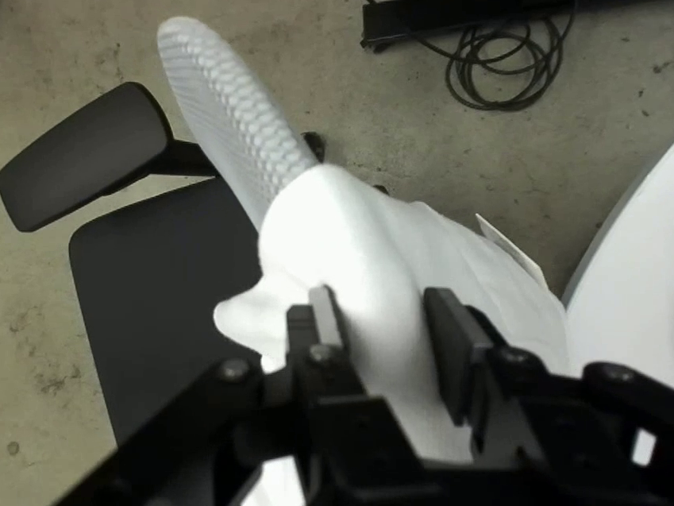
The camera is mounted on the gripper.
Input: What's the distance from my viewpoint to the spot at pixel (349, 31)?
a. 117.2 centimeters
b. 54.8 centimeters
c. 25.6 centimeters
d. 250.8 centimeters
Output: a
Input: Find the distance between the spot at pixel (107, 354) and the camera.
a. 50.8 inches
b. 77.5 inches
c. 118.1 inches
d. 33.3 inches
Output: d
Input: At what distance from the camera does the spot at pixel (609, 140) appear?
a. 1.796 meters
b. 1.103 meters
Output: b
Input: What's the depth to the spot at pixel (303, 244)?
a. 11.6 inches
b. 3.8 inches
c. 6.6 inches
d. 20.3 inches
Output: c
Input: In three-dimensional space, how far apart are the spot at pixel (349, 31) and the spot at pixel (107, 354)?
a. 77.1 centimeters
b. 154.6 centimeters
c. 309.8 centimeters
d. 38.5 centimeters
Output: a
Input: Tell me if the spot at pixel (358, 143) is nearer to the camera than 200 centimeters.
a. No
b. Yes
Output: b
